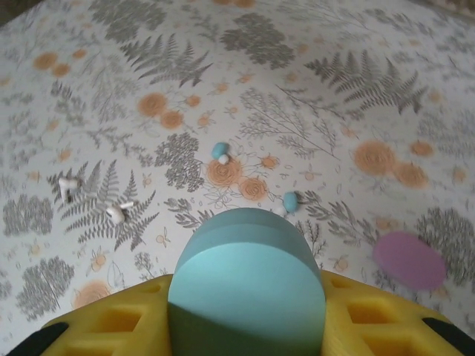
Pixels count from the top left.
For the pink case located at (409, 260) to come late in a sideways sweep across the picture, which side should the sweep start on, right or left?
left
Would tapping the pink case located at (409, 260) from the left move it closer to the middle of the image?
no
